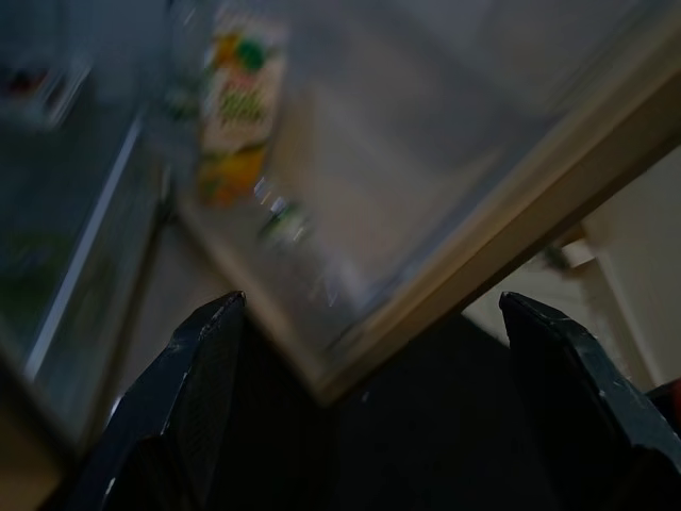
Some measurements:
- Okay, the spot at x=43, y=349 versus the spot at x=515, y=310: which one's closer to the camera?
- the spot at x=515, y=310
- In terms of distance to the camera, which is greater: the spot at x=63, y=77 or the spot at x=160, y=389?
- the spot at x=63, y=77
- How far is the spot at x=175, y=340 from me, looking through this camera?
- 85 millimeters
- Would the spot at x=591, y=394 be more than 32 millimeters from the camera in this shot? Answer yes or no.
- yes
- Report the depth value at the spot at x=173, y=431.
- 68 millimeters
- distance the spot at x=175, y=340 and the spot at x=43, y=349
- 446 millimeters
